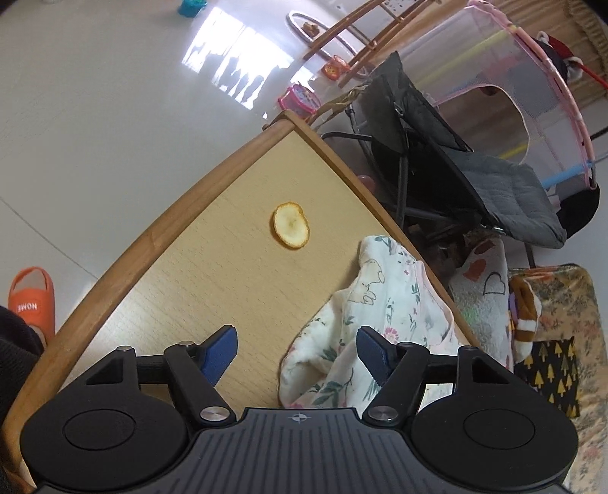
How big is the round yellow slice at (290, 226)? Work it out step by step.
Real size ≈ 3.8 cm
Edges: (284, 202), (296, 249)
Size in pixels = √((296 - 284)² + (249 - 202)²) = 49 px
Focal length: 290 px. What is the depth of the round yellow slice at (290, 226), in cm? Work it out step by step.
Depth = focal length · real size / size in pixels = 290 · 3.8 / 49 = 22.5 cm
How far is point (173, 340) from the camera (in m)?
0.143
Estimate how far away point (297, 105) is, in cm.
102.1
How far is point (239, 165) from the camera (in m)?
0.208
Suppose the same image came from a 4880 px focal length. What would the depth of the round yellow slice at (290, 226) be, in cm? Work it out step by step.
Depth = focal length · real size / size in pixels = 4880 · 3.8 / 49 = 378.4 cm
